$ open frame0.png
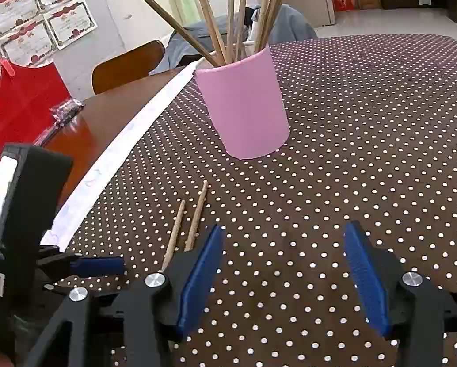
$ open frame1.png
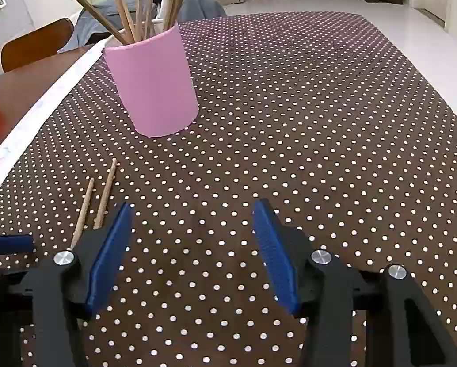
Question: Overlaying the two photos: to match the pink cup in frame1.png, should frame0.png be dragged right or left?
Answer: left

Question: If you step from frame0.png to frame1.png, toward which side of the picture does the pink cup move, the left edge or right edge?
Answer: left edge

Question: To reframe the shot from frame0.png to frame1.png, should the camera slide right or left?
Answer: right

